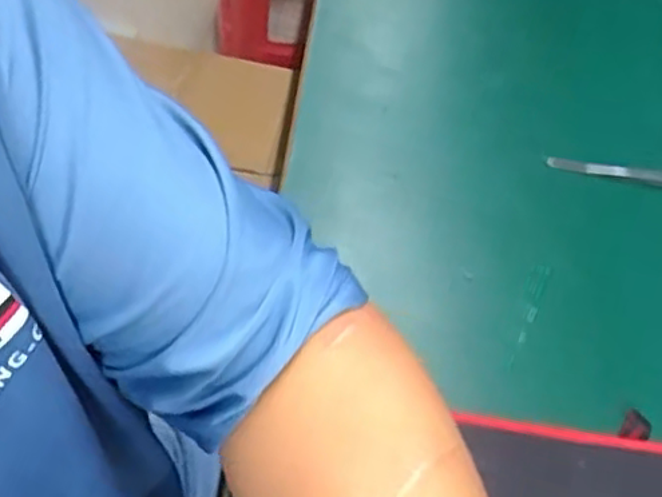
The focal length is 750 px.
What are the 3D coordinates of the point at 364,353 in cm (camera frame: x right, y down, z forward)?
(1.3, 4.2, 30.8)

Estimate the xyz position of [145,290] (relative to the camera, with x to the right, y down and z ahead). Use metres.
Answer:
(-0.067, 0.015, 0.272)

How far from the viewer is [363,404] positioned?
29.1cm

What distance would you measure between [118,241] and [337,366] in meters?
0.10

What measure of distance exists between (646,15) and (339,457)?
54.5cm

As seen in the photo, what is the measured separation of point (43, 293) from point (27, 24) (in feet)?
0.29

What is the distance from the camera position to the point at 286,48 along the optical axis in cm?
126.0

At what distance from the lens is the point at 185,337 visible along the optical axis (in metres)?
0.29

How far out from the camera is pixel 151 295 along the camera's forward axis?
0.27m

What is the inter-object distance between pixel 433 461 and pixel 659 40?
0.51 meters

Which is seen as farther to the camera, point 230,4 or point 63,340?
point 230,4

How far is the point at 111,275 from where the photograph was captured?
264 millimetres

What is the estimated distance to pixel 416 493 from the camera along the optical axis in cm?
26.9

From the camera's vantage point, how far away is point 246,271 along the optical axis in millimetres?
297

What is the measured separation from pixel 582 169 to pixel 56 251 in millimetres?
407

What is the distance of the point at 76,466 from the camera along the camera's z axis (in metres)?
0.29

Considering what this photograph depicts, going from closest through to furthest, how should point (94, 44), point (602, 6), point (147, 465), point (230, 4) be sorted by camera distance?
point (94, 44) → point (147, 465) → point (602, 6) → point (230, 4)

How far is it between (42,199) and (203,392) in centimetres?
10.7

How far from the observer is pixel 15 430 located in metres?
0.26

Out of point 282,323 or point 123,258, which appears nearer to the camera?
point 123,258

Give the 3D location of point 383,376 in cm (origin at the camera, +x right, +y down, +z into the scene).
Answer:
(2.0, 4.9, 30.0)

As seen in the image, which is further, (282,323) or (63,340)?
(282,323)

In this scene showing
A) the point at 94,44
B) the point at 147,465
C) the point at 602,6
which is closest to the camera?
the point at 94,44
